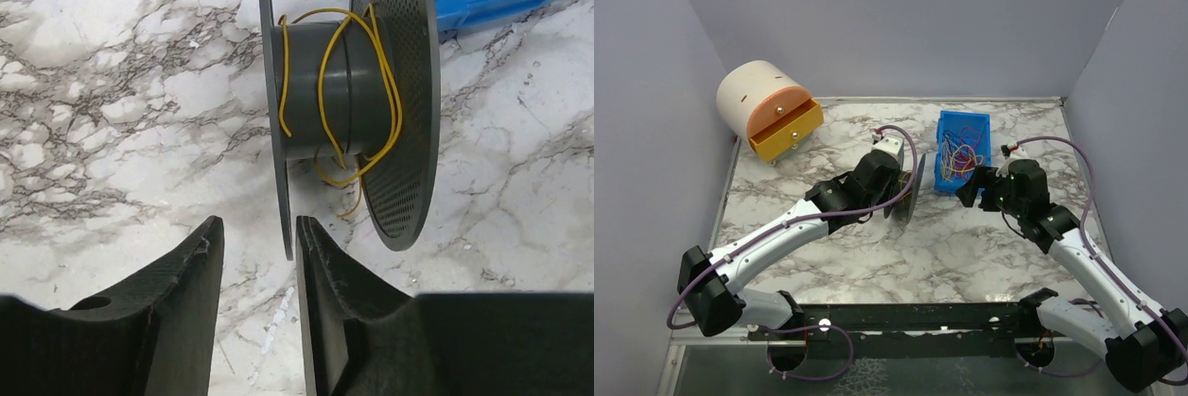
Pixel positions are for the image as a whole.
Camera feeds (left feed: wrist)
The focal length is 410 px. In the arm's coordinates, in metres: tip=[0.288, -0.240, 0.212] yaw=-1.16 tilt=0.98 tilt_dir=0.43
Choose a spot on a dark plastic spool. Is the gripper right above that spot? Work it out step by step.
Dark plastic spool: at (303, 83)
Where the gripper would land: (277, 222)
Offset right in the picture ≈ 0.018 m
Offset up in the picture ≈ 0.072 m
Picture right, in the arm's axes = (cos(yaw), sin(yaw)) = (cos(-1.16), sin(-1.16)) = (0.399, -0.917)
Picture up, in the arm's axes = (-sin(yaw), cos(yaw)) = (0.917, 0.399)
Move = offset right × picture right + offset up × picture up = 0.018 × (0.399, -0.917) + 0.072 × (0.917, 0.399) = (0.073, 0.012) m
New position = tip + move = (0.288, -0.240) + (0.073, 0.012) = (0.361, -0.228) m
Distance to move = √(0.073² + 0.012²) = 0.074 m
Lined up (within 0.02 m)? 0.074 ≥ 0.02, so no
